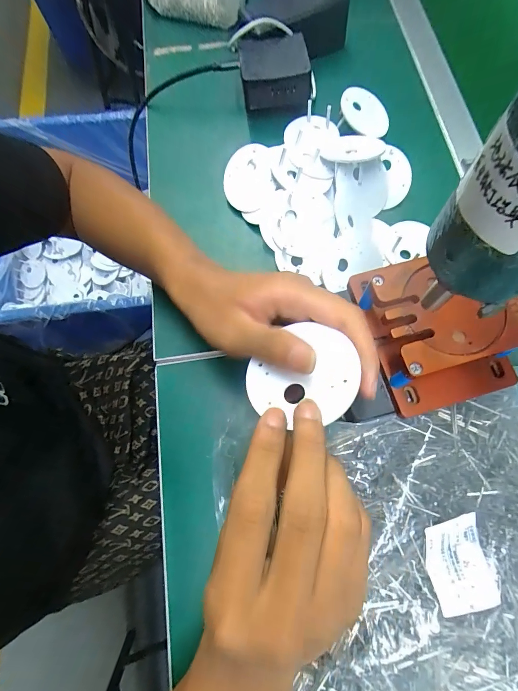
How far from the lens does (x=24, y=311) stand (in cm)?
51.8

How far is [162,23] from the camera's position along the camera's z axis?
18.88 inches

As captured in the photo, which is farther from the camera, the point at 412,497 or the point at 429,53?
the point at 429,53

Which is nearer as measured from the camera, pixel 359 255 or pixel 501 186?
pixel 501 186

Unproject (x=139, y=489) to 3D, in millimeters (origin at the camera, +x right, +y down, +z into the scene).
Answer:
(-143, 179, 407)

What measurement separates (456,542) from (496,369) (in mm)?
122

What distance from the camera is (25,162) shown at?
32.1 centimetres

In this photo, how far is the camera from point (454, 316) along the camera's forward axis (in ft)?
0.633

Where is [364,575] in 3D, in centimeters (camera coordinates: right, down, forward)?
(4.7, 10.2, 13.7)

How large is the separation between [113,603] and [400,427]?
93.1cm

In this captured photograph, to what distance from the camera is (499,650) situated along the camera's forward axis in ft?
0.647

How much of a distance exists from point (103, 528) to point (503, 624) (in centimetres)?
39.1

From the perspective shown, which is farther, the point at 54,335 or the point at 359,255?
the point at 54,335

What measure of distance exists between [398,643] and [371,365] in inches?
7.04

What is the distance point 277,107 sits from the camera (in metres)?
0.386

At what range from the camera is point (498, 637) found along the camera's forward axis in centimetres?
19.8

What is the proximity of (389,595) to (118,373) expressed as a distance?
35.1 centimetres

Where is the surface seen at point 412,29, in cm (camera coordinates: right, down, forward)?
(24.0, -48.2, 52.3)

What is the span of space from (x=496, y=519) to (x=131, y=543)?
15.12 inches

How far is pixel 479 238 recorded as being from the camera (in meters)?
0.105

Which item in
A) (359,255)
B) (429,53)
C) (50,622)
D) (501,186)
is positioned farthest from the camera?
(50,622)

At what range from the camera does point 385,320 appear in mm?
204

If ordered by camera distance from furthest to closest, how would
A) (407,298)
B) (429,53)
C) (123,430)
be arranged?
(429,53), (123,430), (407,298)
